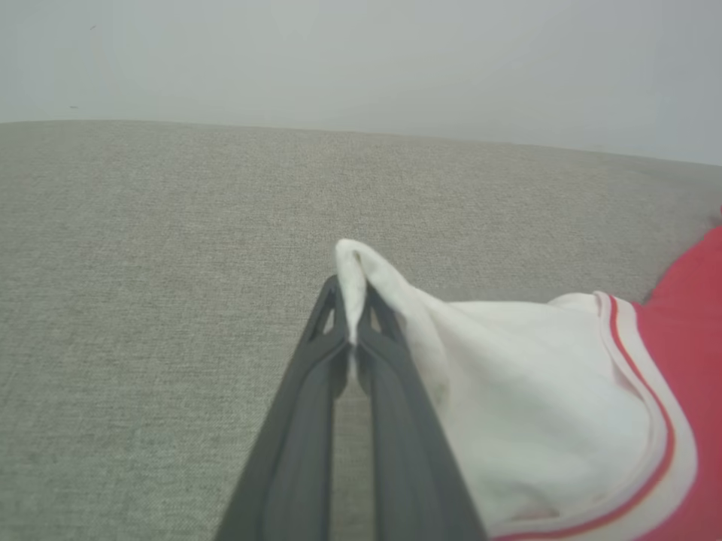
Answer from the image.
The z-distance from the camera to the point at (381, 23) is 47.9 cm.
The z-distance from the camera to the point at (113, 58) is 48.9 cm.
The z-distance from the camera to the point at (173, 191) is 25.5 cm.
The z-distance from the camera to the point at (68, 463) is 13.0 cm.
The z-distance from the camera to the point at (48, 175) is 26.3 cm.
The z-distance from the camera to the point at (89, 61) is 48.9 cm.
